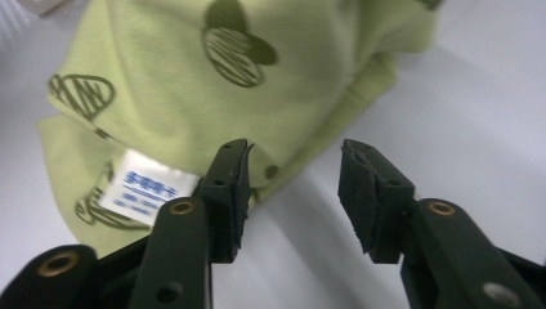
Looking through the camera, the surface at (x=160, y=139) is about 111 mm away.
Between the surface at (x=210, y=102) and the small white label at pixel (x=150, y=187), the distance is 45 mm.
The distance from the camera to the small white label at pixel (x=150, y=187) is 107 mm.
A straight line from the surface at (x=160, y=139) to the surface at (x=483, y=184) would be 134 mm long.
